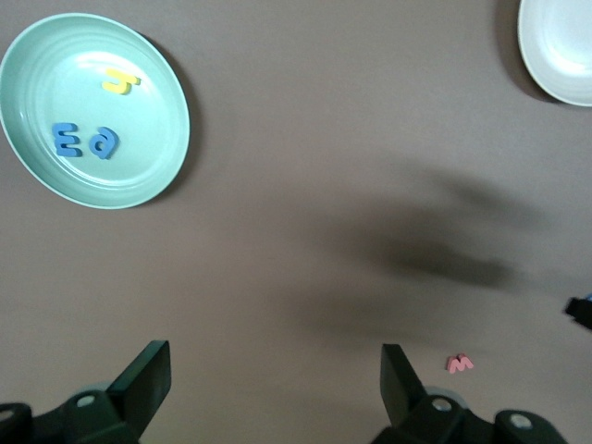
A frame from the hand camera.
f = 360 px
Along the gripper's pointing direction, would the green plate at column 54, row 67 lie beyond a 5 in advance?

yep

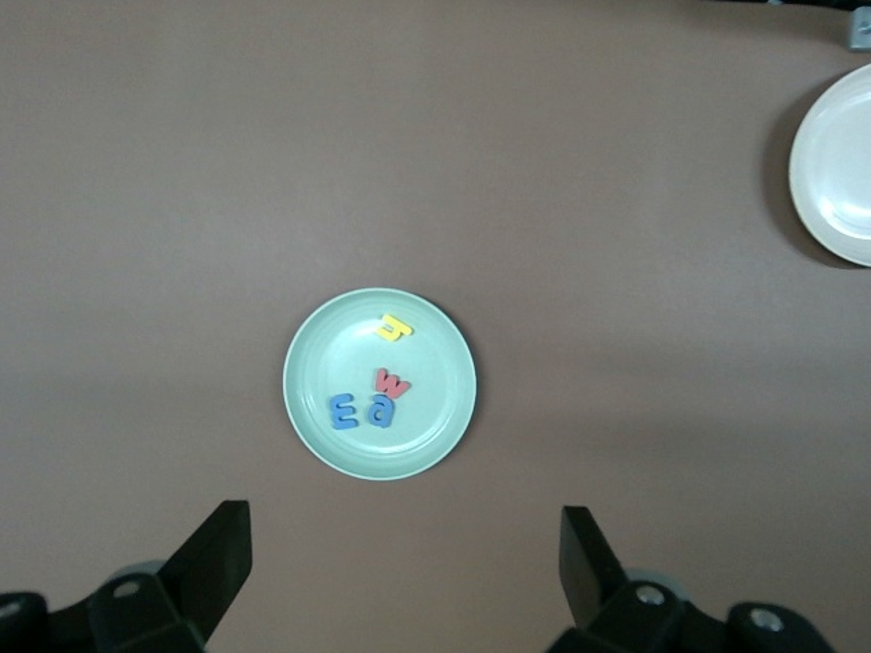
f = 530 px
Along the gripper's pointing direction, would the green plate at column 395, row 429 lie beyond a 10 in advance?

yep

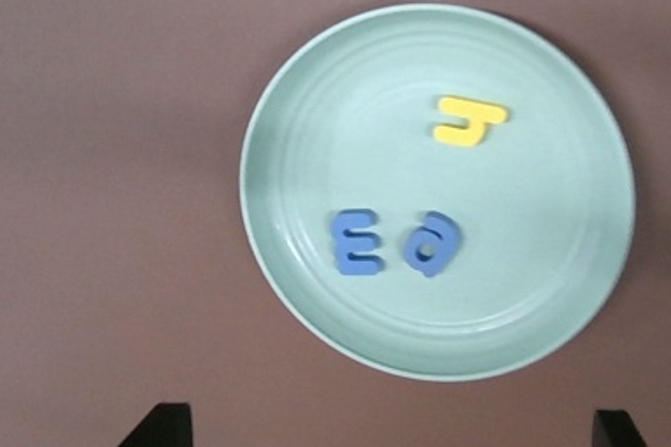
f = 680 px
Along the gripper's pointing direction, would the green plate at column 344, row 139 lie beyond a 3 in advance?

yep

